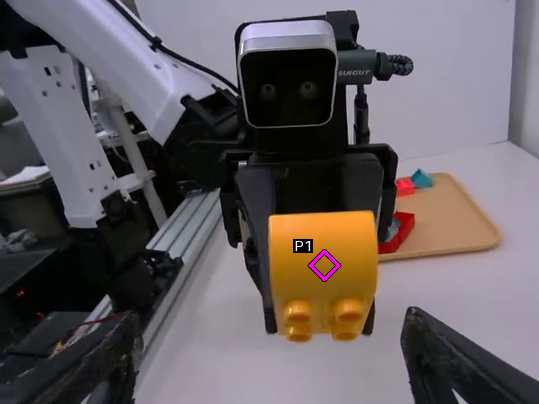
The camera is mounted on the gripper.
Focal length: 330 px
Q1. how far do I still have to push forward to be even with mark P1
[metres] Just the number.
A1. 0.008

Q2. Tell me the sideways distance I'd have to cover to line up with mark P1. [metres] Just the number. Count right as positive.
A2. 0.015

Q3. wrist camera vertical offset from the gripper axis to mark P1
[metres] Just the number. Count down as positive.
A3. -0.016

